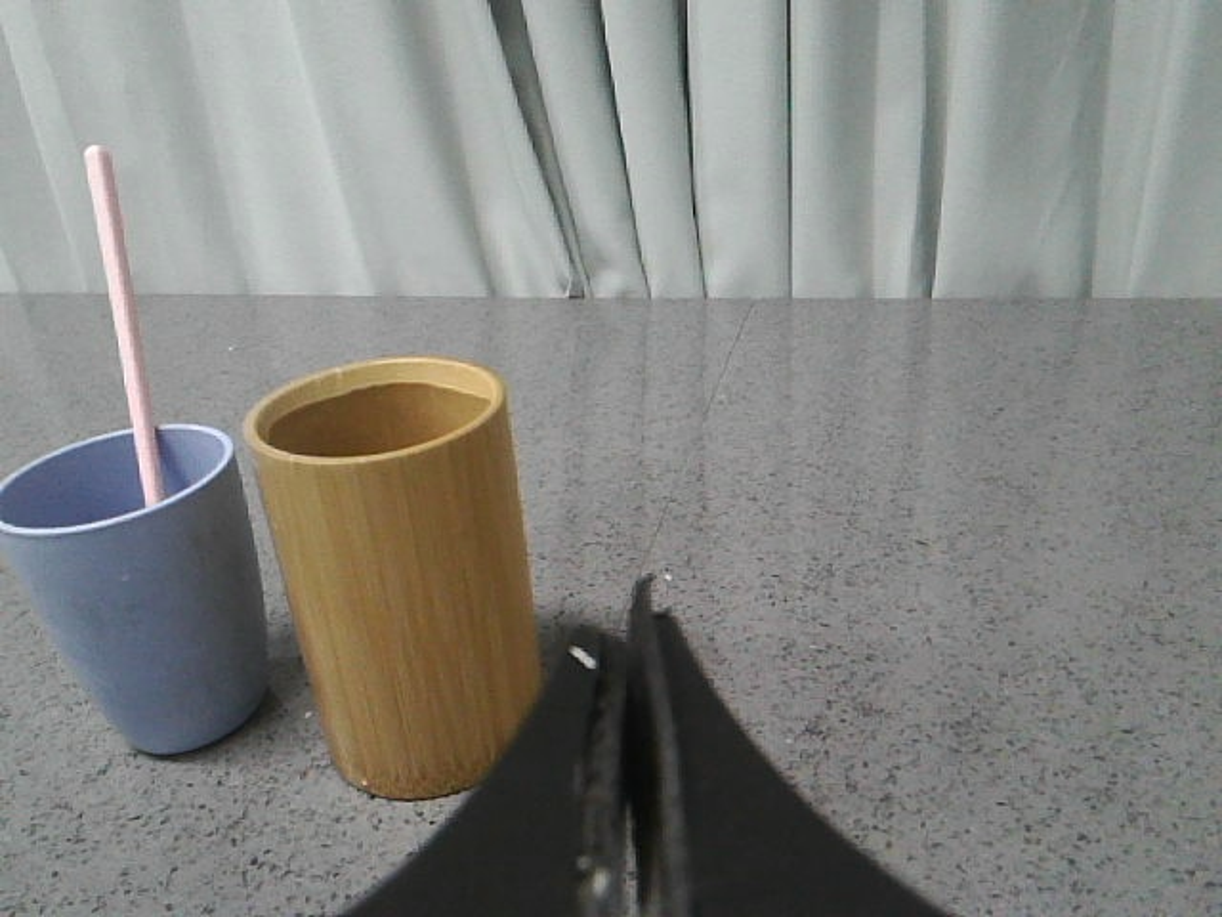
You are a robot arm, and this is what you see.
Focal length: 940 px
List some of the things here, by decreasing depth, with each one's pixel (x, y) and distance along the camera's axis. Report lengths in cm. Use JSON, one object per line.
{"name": "white curtain", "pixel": [455, 148], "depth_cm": 80.7}
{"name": "pink stick", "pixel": [100, 174], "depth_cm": 35.4}
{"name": "blue cup", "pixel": [157, 610], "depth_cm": 31.4}
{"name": "brown cup", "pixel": [390, 495], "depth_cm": 27.1}

